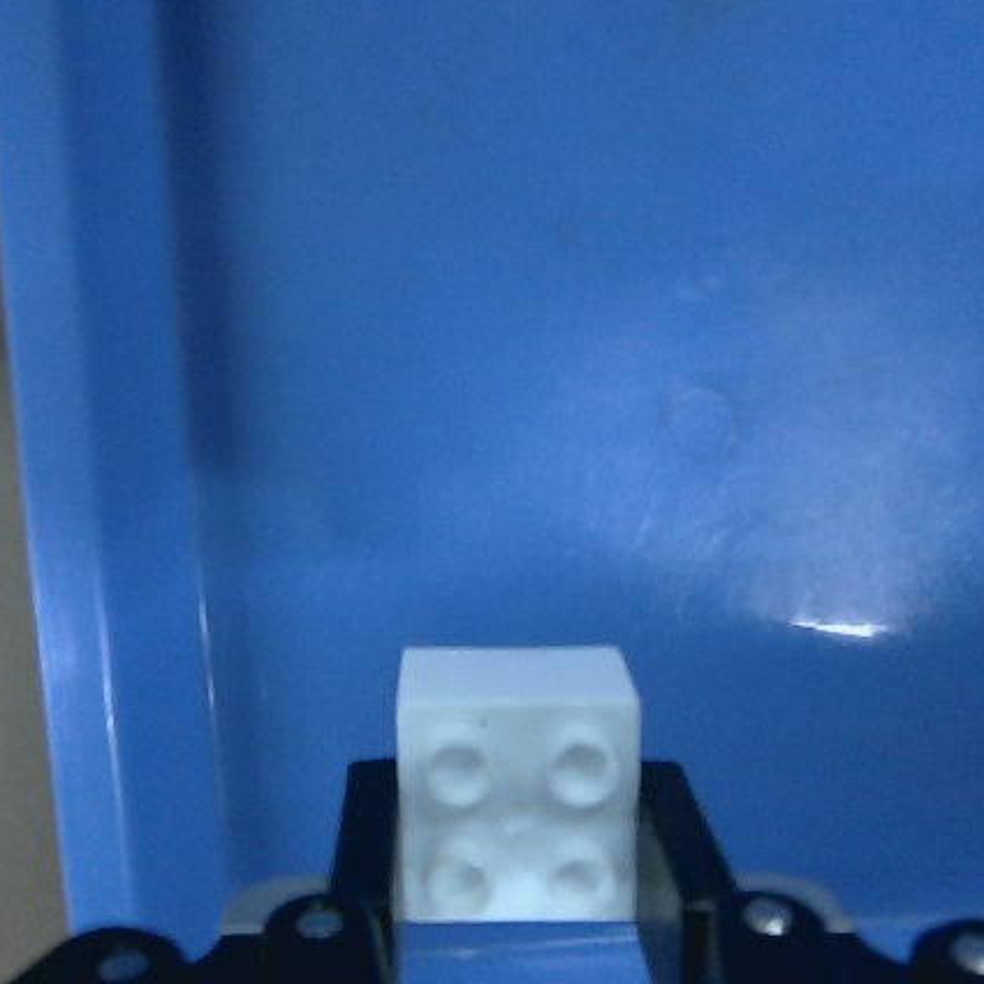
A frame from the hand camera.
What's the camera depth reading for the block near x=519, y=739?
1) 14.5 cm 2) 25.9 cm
1
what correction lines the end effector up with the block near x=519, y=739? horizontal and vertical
left: 0.2 cm, then up: 1.8 cm
